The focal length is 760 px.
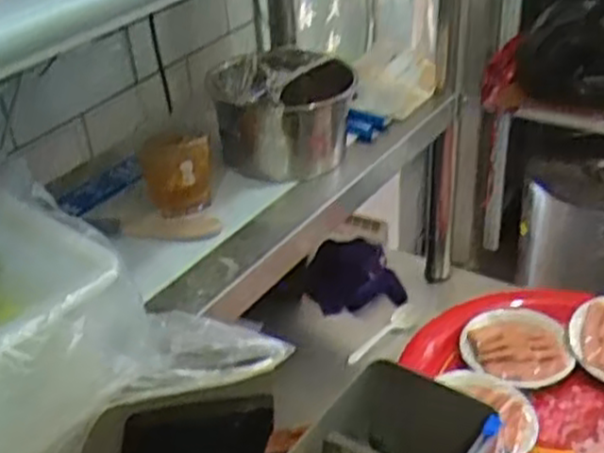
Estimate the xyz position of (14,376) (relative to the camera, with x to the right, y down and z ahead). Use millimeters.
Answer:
(-166, 86, 435)

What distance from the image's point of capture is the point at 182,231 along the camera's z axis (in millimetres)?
688

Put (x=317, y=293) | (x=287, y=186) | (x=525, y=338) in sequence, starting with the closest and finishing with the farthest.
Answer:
(x=287, y=186)
(x=525, y=338)
(x=317, y=293)

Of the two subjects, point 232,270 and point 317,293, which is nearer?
point 232,270

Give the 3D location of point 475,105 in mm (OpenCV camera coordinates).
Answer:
(450, -315, 1968)

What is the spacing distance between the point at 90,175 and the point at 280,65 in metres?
0.230

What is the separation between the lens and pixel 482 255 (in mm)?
2481

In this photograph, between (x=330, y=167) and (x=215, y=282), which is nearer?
(x=215, y=282)

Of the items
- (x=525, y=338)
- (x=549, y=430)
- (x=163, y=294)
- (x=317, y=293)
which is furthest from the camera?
(x=317, y=293)

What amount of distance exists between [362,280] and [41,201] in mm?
572

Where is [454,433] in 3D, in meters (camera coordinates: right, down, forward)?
(0.134, 0.182, 0.667)

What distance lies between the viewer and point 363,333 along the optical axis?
41.59 inches

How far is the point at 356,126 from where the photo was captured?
0.856 m

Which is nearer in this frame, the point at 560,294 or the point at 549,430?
the point at 549,430

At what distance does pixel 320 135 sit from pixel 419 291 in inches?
15.56

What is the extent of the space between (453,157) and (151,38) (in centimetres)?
39.8

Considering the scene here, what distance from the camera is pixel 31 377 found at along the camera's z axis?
0.446 metres

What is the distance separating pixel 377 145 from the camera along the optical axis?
834 millimetres

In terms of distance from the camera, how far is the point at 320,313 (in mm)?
1052

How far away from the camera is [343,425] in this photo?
2.190 feet

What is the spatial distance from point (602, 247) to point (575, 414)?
1.165 metres

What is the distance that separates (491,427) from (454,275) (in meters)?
0.527

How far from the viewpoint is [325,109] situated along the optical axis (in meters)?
0.758
